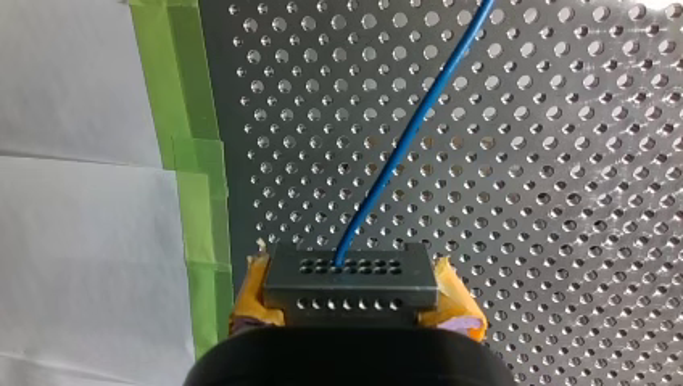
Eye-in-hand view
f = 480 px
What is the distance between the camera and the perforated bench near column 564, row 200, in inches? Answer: It's roughly 13.4 in from the lens.
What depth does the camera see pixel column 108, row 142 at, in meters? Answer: Somewhere near 0.380 m.
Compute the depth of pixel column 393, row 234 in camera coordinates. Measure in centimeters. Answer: I'd estimate 37.1 cm.
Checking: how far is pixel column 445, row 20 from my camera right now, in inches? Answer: Maybe 12.1 in.
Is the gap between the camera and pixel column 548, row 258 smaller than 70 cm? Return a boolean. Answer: true
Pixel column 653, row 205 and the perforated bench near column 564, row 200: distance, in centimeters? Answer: Just about 5.7 cm.
